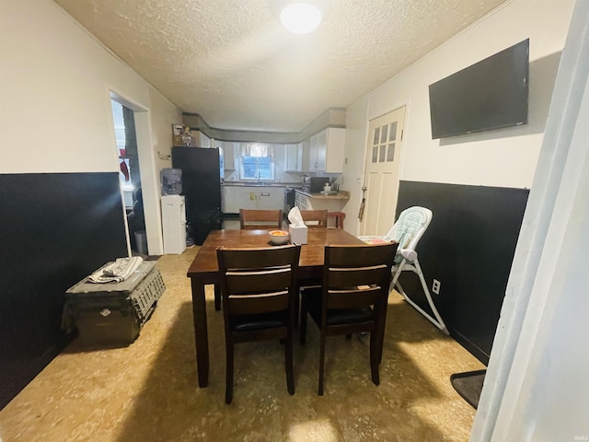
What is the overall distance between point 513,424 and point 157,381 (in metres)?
1.70

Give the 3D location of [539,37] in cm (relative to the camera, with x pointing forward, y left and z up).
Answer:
(134, -141, 105)

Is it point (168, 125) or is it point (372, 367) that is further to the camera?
point (168, 125)

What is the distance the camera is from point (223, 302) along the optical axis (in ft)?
3.93

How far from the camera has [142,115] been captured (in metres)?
3.02

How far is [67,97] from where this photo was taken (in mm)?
1719

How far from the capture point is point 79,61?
183cm

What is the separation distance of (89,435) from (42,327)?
800 millimetres

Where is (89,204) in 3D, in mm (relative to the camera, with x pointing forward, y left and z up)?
(1917, 1681, 132)

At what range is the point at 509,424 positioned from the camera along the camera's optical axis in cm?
49

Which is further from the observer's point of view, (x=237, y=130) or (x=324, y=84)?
(x=237, y=130)

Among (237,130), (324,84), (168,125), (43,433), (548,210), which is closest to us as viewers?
(548,210)

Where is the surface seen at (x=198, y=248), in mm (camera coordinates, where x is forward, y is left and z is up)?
(3885, 1600, -452)

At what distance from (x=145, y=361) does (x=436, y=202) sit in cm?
257

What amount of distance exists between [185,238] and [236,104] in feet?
7.79

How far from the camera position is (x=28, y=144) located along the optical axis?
1.42 meters

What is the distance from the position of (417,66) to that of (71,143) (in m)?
3.06

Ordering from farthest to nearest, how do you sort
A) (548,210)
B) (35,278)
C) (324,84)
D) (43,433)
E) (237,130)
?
(237,130)
(324,84)
(35,278)
(43,433)
(548,210)

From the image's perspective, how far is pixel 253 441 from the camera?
113 centimetres

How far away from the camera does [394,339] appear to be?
1.86 meters

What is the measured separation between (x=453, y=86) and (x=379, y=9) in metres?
0.76

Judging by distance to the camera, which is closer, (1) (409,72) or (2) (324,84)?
(1) (409,72)

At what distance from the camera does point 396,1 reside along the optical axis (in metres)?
1.49
